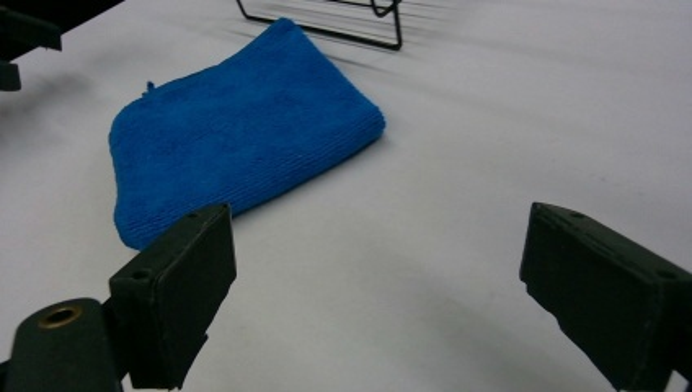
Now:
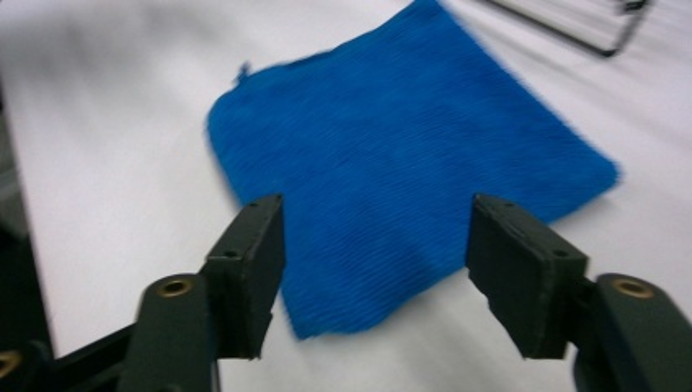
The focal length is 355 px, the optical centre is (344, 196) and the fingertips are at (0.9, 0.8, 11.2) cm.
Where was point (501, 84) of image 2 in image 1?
[321, 70]
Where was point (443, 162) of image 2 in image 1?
[268, 129]
